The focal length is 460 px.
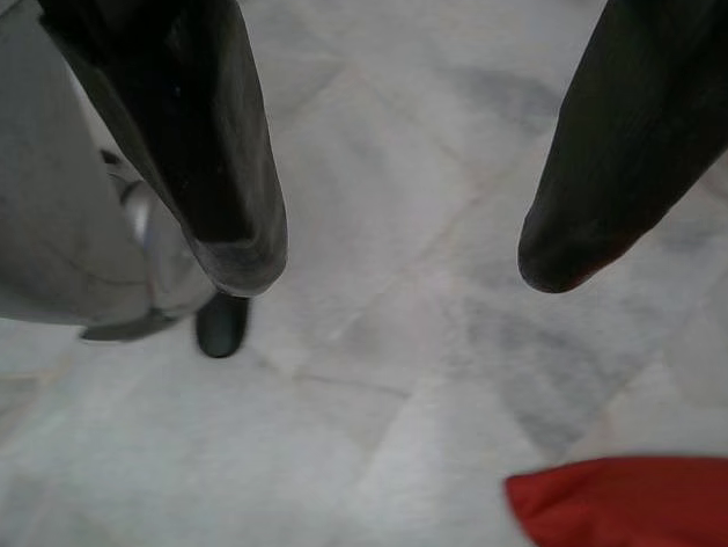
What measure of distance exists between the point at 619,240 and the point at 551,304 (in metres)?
0.578

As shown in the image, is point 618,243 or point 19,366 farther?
point 19,366

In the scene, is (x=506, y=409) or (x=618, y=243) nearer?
(x=618, y=243)

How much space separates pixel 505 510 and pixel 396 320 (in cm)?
27.4

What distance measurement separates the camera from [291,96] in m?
0.638

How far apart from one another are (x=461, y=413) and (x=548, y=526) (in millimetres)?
158

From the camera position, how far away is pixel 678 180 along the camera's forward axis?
62mm

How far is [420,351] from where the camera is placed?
59.3 centimetres

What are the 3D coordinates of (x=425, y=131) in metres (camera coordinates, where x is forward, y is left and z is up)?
(0.639, -0.086, 0.198)

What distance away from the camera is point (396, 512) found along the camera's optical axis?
0.559 m

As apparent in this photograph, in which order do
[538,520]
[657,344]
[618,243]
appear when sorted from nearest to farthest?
[618,243]
[538,520]
[657,344]

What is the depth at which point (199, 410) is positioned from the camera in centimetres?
57.0

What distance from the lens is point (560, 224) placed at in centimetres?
8.1

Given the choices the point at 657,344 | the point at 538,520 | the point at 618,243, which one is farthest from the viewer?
the point at 657,344

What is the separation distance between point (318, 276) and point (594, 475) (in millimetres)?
421

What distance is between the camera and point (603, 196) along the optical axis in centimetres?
6.9

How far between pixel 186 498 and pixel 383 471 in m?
0.244

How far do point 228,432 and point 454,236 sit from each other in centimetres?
38.6

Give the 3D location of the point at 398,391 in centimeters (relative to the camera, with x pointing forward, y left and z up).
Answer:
(58.3, -4.5, -15.1)

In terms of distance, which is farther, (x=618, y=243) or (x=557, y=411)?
(x=557, y=411)

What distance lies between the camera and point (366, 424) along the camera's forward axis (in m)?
0.575

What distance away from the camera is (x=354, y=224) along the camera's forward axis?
0.615 m

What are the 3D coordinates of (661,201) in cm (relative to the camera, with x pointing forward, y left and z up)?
(6.5, -4.3, 1.1)
